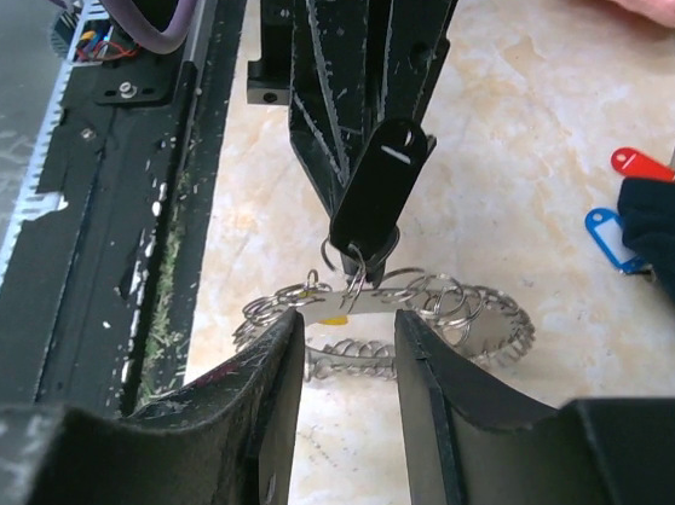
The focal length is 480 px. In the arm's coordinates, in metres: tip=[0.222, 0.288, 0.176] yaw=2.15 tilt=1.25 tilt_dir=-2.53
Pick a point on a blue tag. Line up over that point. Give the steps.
Blue tag: pixel (601, 221)
Where the gripper would land: (382, 383)
Offset right in the image ≈ 0.151 m
Offset up in the image ≈ 0.103 m
Image right, in the arm's axes = (cos(yaw), sin(yaw)) = (cos(2.15), sin(2.15)) = (-0.547, 0.837)
Image up, in the arm's axes = (-sin(yaw), cos(yaw)) = (-0.837, -0.547)
Move = offset right * image right + offset up * image up = 0.151 * (-0.547, 0.837) + 0.103 * (-0.837, -0.547) = (-0.169, 0.070) m
Target = tip + move = (0.222, 0.288) + (-0.169, 0.070) = (0.053, 0.358) m
Length of the move = sqrt((-0.169)^2 + 0.070^2) = 0.183 m
Lined up already (within 0.02 m)? 0.183 >= 0.02, so no
